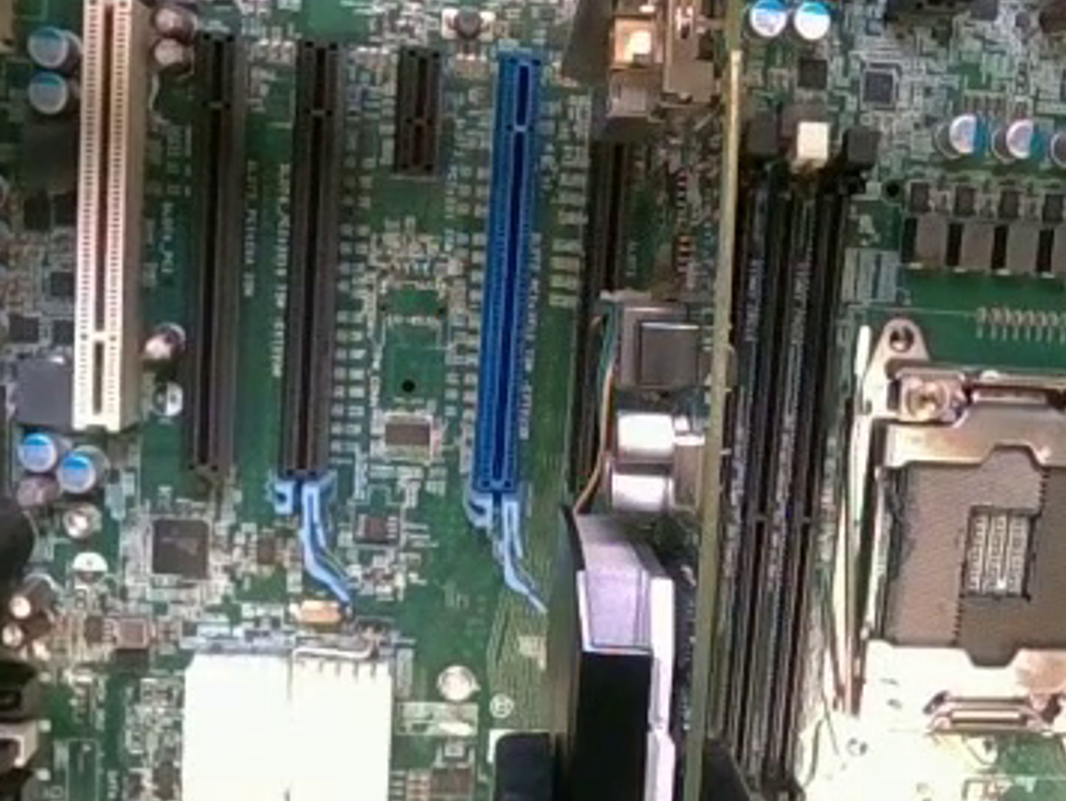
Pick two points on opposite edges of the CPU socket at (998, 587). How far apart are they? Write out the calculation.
Physical size: about 8.3 cm
Endpoints: (986, 734), (1016, 374)
Apparent size = sqrt((1016 - 986)^2 + (734 - 374)^2) = 361 px
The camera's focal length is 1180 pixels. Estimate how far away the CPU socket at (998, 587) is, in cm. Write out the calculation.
Depth = focal length * physical size / apparent size = 1180 * 8.3 / 361 = 27.1 cm
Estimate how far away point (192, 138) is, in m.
0.240
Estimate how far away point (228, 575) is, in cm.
25.5
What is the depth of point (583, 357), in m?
0.251
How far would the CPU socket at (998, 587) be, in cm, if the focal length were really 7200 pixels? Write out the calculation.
Depth = focal length * physical size / apparent size = 7200 * 8.3 / 361 = 165.5 cm
